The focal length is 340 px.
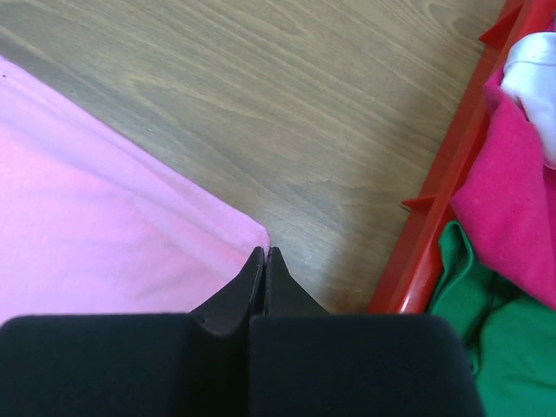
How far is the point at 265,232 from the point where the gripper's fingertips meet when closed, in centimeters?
8.2

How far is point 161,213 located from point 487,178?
0.621 feet

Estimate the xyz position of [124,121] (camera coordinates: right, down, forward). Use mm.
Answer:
(-109, -62, 237)

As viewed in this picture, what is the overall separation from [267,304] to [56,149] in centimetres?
21.1

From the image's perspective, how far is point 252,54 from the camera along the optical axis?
0.251m

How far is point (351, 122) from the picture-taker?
10.14 inches

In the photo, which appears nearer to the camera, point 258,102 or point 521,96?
point 521,96

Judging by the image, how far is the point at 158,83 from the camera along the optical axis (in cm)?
24.1

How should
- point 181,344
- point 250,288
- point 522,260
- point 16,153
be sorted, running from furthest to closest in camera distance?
point 16,153
point 522,260
point 250,288
point 181,344

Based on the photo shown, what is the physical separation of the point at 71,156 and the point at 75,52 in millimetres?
75

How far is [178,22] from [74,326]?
0.865ft

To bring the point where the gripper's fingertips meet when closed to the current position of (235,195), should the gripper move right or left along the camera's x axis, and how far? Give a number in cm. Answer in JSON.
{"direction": "left", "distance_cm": 2.6}

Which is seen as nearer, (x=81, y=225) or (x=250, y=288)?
(x=250, y=288)

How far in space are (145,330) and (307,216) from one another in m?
0.219

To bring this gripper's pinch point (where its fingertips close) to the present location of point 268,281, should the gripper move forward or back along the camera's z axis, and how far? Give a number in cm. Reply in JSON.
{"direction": "back", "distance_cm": 4.5}

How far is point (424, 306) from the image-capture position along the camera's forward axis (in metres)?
0.176

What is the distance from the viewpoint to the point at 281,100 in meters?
0.252

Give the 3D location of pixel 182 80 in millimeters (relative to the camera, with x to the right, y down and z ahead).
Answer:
(-71, -93, 243)

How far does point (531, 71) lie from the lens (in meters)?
0.165

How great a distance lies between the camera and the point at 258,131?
24.8 centimetres

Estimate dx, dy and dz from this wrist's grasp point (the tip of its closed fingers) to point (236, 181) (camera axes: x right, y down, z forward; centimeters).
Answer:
(-2.5, -4.1, 9.6)

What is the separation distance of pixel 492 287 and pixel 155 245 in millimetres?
216

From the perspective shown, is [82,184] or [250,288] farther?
[82,184]

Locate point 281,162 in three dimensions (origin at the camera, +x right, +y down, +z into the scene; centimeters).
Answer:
(0.0, -3.5, 24.9)

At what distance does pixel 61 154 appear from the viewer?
22.6 centimetres

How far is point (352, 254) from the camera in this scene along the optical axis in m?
0.252

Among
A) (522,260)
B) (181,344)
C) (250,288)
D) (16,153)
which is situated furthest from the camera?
(16,153)
